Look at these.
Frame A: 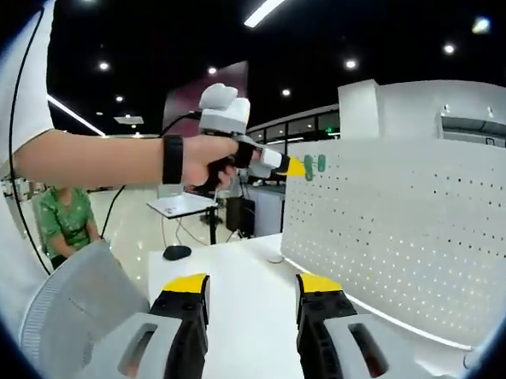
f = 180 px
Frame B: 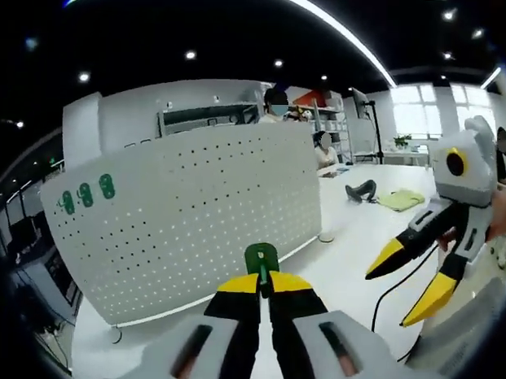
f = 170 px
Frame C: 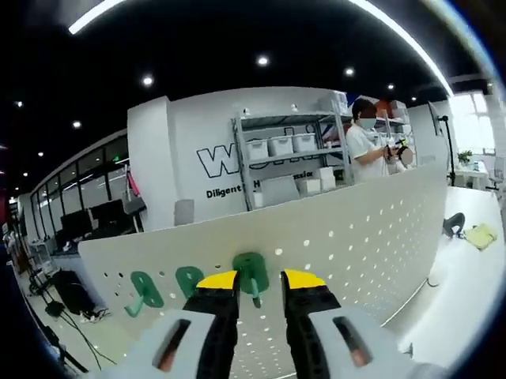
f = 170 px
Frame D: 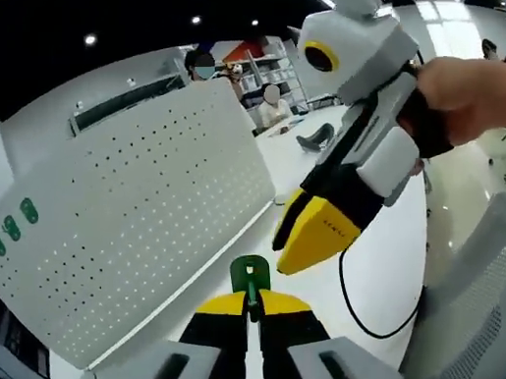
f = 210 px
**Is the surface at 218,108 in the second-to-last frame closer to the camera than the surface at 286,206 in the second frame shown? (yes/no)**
no

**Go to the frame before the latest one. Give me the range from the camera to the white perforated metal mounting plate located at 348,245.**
0.15 m

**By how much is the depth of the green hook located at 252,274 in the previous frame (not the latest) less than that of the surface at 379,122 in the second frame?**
3.83 m

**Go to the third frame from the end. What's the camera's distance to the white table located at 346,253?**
0.41 m

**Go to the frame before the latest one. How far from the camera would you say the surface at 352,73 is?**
2.35 m

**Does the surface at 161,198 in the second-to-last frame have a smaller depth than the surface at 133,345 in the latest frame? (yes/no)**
no

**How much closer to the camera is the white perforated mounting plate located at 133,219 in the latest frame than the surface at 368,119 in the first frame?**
1.78 m

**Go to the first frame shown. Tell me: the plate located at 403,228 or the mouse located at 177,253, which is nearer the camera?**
the plate

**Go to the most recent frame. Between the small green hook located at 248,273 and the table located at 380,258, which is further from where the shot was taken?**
the table

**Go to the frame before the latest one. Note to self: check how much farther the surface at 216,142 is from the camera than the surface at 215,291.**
2.36 m

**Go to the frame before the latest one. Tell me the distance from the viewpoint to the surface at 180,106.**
2.26 m

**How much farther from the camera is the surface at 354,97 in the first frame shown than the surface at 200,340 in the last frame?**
2.21 m

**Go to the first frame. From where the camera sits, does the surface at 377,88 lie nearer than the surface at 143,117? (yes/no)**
yes

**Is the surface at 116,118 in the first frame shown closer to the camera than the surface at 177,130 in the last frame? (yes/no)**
no

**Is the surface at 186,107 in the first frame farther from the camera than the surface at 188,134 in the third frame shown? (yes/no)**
no

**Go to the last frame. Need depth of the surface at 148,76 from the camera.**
2.53 m

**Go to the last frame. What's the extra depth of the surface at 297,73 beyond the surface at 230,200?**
3.92 m

